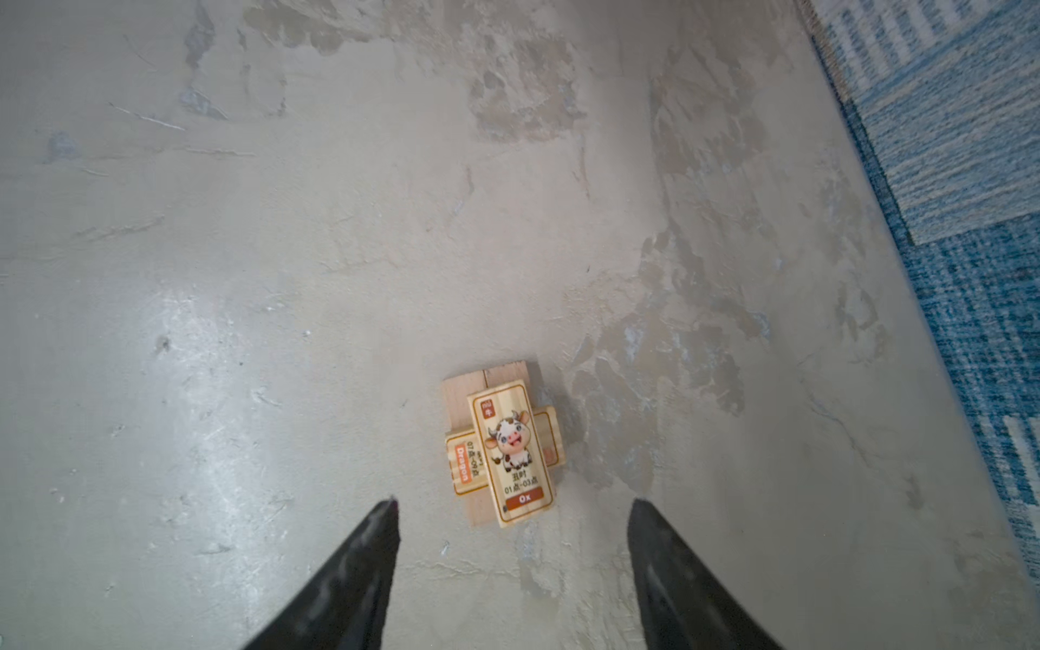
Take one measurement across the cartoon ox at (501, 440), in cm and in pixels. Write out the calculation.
Real size ≈ 2.2 cm
Edges: (485, 441), (529, 440)
Apparent size = √((529 - 485)² + (441 - 440)²) = 44 px
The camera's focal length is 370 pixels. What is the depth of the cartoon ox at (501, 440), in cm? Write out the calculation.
Distance from the camera = focal length × real size / apparent size = 370 × 2.2 / 44 = 18.5 cm
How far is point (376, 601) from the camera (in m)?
0.081
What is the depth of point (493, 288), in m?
0.231
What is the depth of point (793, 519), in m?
0.246
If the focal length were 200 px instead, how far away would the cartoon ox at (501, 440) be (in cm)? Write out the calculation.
Distance from the camera = focal length × real size / apparent size = 200 × 2.2 / 44 = 10.0 cm
